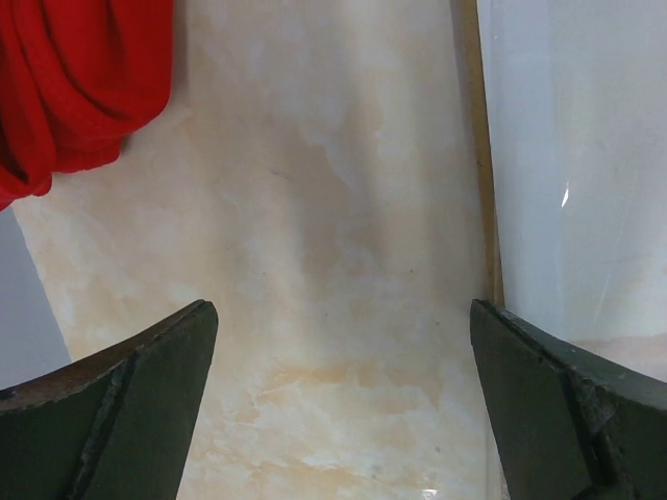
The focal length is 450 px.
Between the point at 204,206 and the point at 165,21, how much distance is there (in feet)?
0.216

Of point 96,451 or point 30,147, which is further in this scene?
point 30,147

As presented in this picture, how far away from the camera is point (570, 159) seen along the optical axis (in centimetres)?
12.6

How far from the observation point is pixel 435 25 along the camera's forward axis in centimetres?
12.9

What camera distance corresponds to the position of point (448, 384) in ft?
0.531

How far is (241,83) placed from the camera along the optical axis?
0.157 m

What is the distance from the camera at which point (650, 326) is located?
5.12 inches

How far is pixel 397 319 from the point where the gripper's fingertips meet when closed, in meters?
0.024

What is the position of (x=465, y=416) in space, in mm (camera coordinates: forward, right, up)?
(163, 48, -61)

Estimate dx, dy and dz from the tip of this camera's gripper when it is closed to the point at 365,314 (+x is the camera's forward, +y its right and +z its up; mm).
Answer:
(17, 9, -4)

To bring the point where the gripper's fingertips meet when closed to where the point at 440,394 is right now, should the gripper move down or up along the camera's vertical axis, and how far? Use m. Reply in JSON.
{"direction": "down", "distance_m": 0.034}

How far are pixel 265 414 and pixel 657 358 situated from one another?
0.494 feet

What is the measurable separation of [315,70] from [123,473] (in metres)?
0.123

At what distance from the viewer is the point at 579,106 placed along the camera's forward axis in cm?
12.2

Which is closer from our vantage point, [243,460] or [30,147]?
[30,147]

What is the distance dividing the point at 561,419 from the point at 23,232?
0.244 meters

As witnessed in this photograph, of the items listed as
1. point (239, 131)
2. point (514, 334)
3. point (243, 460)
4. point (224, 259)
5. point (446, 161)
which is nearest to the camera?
point (514, 334)

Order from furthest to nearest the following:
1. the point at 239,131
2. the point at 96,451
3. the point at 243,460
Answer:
the point at 243,460
the point at 239,131
the point at 96,451

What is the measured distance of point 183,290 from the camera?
0.196 meters

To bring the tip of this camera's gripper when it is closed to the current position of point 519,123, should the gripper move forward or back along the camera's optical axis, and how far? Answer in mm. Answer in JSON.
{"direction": "back", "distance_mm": 21}

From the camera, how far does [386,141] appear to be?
144 mm

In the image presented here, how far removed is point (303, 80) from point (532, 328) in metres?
0.103

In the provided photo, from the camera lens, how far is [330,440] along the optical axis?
19.1cm

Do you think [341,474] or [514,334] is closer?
[514,334]

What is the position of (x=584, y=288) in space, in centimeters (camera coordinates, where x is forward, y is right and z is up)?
(13.4, 7.6, -1.2)

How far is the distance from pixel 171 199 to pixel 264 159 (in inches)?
1.87

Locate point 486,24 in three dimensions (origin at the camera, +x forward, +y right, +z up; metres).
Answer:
(0.124, 0.043, 0.063)
